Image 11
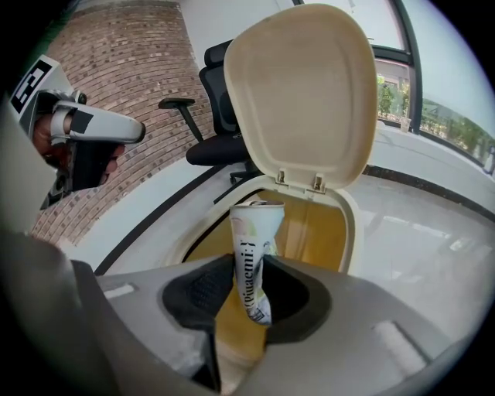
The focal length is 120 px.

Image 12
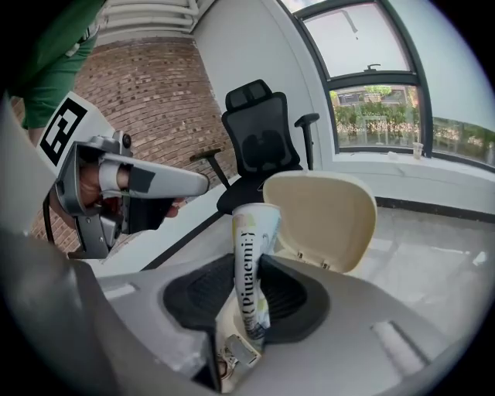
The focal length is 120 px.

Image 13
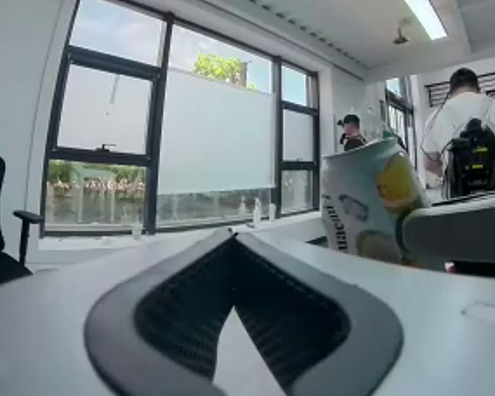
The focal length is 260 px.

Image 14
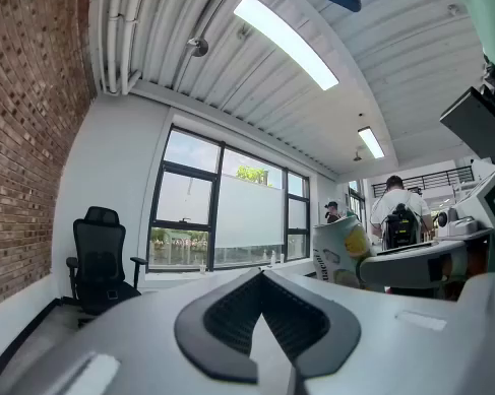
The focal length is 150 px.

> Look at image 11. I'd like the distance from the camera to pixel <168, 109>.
Approximately 80.2 cm
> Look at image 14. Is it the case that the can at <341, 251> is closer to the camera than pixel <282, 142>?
Yes
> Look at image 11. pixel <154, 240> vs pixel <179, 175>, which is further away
Pixel <179, 175>
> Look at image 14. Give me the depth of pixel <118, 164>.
Approximately 147.4 cm
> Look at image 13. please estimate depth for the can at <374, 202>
Approximately 16.1 cm
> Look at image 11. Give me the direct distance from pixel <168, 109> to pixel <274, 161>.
Approximately 125.6 cm
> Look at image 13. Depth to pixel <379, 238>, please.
Approximately 16.9 cm
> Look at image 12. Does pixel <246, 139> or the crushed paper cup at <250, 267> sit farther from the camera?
Pixel <246, 139>
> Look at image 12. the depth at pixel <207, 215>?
Approximately 125.3 cm
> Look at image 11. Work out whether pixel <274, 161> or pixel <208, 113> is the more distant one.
Pixel <208, 113>
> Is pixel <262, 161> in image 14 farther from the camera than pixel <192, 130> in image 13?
Yes
